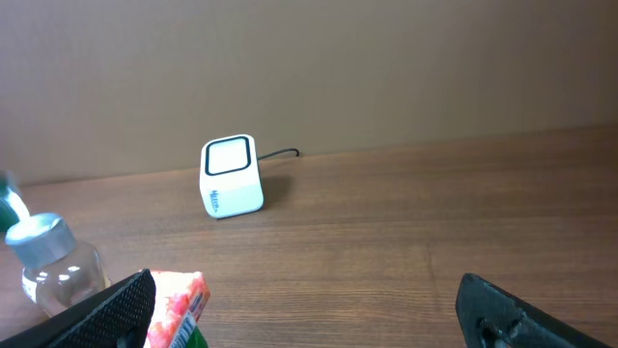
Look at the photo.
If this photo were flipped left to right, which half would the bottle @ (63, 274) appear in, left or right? right
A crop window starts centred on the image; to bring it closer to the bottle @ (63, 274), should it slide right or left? left
